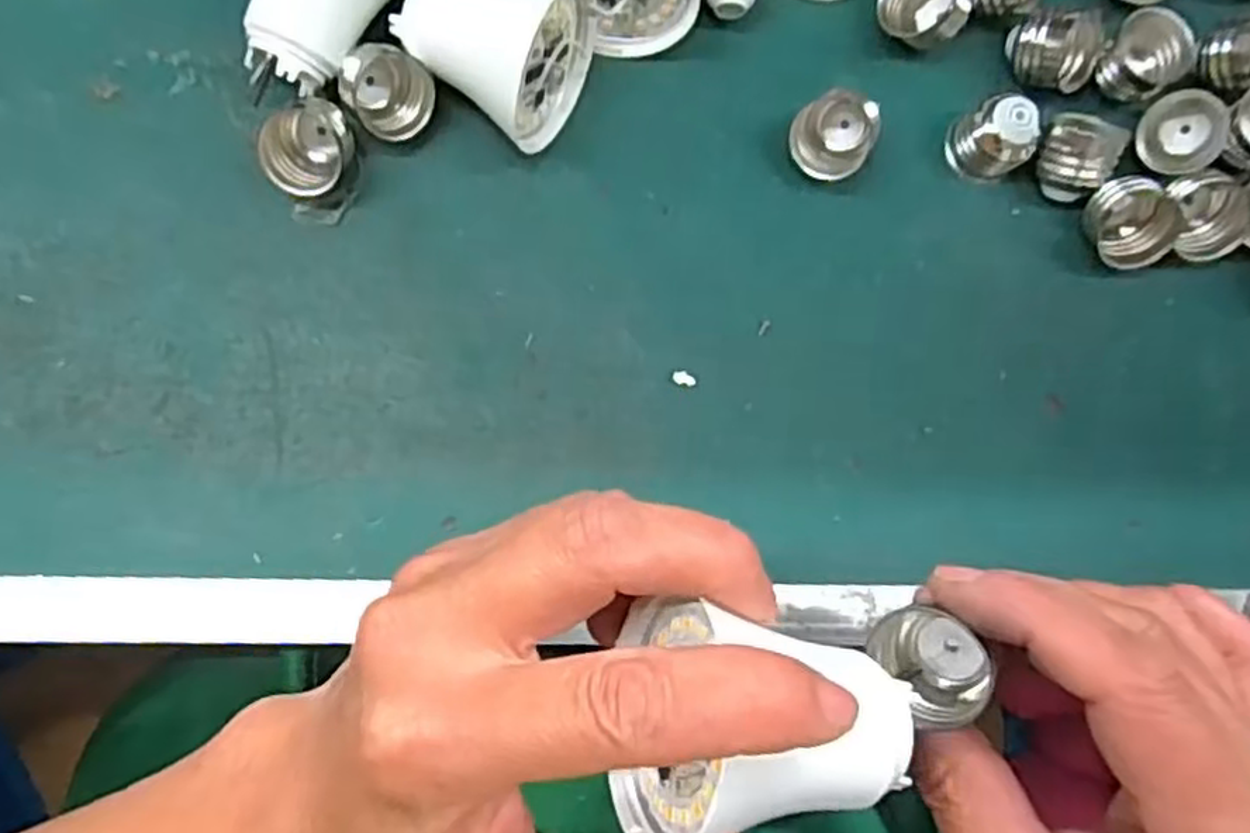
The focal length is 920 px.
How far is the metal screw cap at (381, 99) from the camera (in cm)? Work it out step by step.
Endpoints: (386, 44), (386, 143)
Real size ~ 3.3 cm
Apparent size = 143 - 44 = 99 px
Distance = focal length * real size / apparent size = 920 * 3.3 / 99 = 30.7 cm
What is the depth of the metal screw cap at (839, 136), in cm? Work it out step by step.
Endpoints: (834, 88), (833, 183)
Real size ~ 3.3 cm
Apparent size = sqrt((834 - 833)**2 + (183 - 88)**2) = 95 px
Distance = focal length * real size / apparent size = 920 * 3.3 / 95 = 32.0 cm
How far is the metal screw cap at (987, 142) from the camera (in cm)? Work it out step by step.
Endpoints: (946, 136), (1041, 136)
Real size ~ 3.3 cm
Apparent size = 1041 - 946 = 95 px
Distance = focal length * real size / apparent size = 920 * 3.3 / 95 = 32.0 cm
